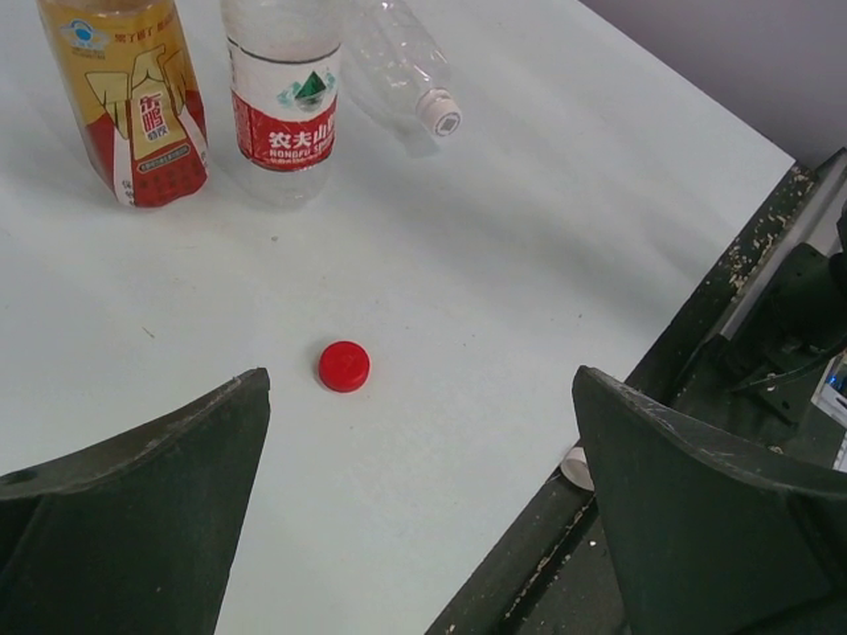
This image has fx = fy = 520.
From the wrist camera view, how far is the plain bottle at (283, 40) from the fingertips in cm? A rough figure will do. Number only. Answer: 21
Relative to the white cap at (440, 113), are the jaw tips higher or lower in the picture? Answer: lower
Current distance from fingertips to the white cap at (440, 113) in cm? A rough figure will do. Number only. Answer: 32
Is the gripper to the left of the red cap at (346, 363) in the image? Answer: no
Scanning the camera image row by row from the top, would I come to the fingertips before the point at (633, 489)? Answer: yes
